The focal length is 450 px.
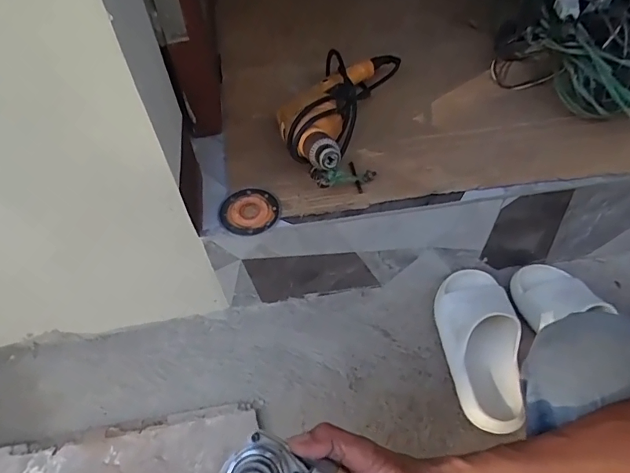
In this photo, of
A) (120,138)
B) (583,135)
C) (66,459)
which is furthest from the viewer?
(583,135)

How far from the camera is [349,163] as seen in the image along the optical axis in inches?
27.24

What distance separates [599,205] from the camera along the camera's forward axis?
70.2 cm

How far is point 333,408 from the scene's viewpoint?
67.8 centimetres

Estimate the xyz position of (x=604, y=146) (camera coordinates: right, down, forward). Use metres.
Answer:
(0.439, -0.136, 0.685)

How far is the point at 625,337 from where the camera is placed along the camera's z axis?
389mm

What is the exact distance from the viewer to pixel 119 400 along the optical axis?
69.5 centimetres

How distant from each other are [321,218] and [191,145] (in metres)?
0.242

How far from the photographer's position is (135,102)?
0.446m

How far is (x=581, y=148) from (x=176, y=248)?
0.623 meters

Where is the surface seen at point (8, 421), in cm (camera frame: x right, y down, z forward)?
(-47.5, 28.6, 70.1)

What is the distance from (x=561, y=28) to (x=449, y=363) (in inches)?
20.98

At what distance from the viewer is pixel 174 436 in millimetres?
636

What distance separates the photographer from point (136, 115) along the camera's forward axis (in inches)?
17.98

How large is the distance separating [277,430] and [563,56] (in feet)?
2.294

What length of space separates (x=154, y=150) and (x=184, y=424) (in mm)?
393

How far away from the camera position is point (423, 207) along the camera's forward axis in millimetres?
633

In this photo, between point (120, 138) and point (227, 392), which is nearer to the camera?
point (120, 138)

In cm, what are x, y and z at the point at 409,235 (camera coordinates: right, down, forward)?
(14.2, -0.1, 68.4)

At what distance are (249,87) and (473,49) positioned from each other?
42.5cm

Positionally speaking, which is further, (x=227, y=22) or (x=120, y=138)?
(x=227, y=22)

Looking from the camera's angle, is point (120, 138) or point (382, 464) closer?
point (382, 464)

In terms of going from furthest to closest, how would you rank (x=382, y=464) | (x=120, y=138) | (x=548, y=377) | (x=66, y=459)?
(x=66, y=459), (x=120, y=138), (x=548, y=377), (x=382, y=464)
